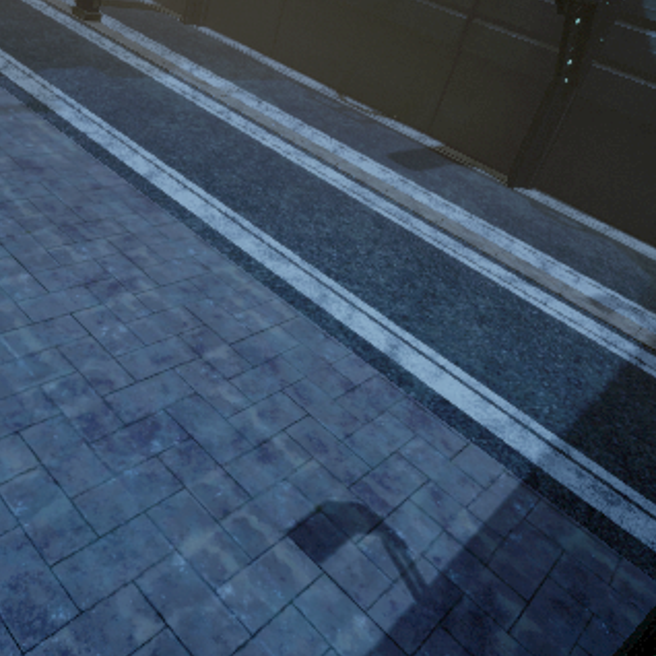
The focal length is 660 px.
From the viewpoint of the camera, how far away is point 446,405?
7827mm

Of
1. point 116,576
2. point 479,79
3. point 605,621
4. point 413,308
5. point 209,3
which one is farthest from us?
point 209,3

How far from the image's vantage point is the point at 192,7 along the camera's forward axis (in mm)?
19992

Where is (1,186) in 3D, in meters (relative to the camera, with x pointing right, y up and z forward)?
(-4.55, 1.98, 8.65)

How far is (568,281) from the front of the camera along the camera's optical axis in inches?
469

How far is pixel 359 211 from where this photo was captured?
38.4ft

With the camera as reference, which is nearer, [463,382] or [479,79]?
[463,382]

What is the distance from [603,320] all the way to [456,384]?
4019mm

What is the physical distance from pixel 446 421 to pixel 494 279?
4135 mm

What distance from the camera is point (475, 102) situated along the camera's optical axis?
16.2 m

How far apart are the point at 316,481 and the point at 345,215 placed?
6.11m

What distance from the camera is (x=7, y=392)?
19.3ft

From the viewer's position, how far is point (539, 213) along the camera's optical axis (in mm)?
14519

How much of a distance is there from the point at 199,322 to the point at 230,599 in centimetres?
333

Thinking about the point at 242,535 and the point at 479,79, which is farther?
the point at 479,79

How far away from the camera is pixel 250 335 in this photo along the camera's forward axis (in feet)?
25.3

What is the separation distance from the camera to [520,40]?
14.9m

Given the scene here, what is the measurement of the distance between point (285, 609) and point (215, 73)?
14.5 m

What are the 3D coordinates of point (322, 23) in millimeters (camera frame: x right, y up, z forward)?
(-167, 8854, 18154)

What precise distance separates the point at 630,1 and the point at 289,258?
32.1ft

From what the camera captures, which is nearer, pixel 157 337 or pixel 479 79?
pixel 157 337

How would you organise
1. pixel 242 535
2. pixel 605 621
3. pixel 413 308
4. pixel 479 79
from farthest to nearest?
pixel 479 79
pixel 413 308
pixel 605 621
pixel 242 535

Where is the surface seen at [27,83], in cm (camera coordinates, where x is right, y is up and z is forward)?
(-591, 481, 1202)
